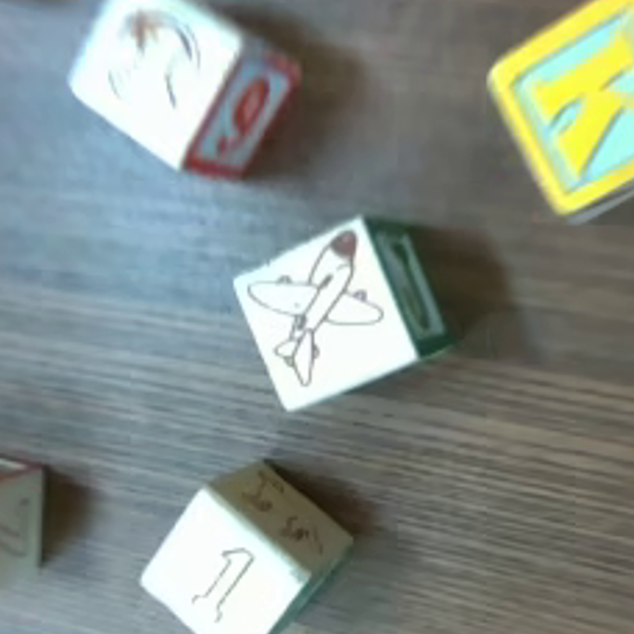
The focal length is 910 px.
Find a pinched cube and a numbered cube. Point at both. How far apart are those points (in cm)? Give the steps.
Pinched cube: pixel (251, 551), depth: about 19.3 cm
Numbered cube: pixel (179, 79), depth: about 18.1 cm
Gap in the image plane: about 9.8 cm
Depth gap = 19.3 - 18.1 = 1.2 cm
Straight-line distance = sqrt(gap in the image plane^2 + depth gap^2) = sqrt(9.8^2 + 1.2^2) = 9.9 cm
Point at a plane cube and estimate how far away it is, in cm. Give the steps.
Position in the image: (337, 301)
Opposite edges: (255, 342), (423, 275)
Size in pixels = sqrt((423 - 255)^2 + (342 - 275)^2) = 181 px
True size: about 3.8 cm
Depth = focal length * true size / size in pixels = 910 * 3.8 / 181 = 19.1 cm
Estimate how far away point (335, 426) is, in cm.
21.5
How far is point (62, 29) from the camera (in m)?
0.220
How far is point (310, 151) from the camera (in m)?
0.206
